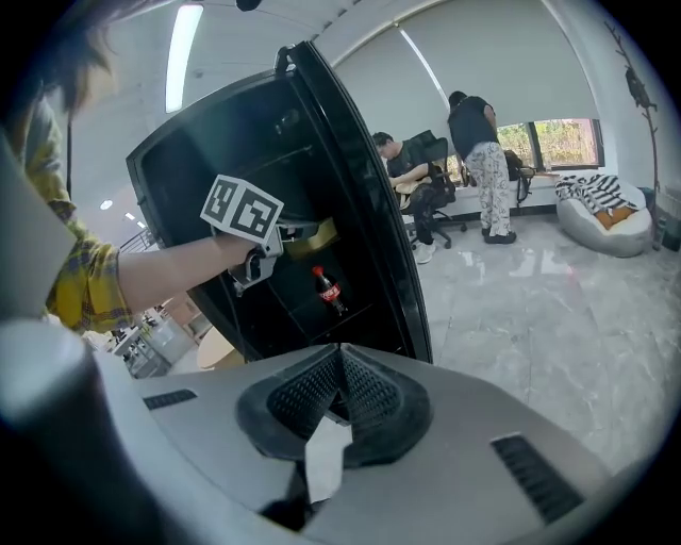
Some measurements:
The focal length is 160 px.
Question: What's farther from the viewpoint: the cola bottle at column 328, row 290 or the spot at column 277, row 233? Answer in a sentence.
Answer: The cola bottle at column 328, row 290 is the more distant one.

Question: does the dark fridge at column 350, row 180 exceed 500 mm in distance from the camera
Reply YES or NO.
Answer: NO

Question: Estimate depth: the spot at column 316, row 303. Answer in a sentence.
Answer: I'd say 490 mm.

